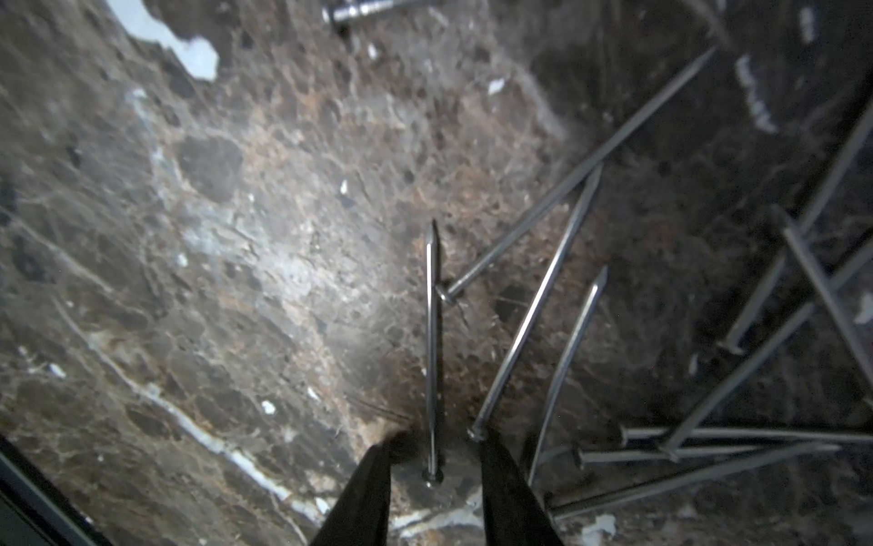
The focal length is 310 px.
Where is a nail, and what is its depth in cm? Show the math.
Location: (577, 214)
Edge pixels: (474, 439), (602, 165)
Size in the image = sqrt((602 - 474)^2 + (439 - 165)^2) = 302 px
True size ≈ 7.8 cm
Distance = focal length * true size / size in the image = 310 * 7.8 / 302 = 8.0 cm
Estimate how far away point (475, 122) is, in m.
0.071
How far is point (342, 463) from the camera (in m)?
0.102
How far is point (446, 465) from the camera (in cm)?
9.9
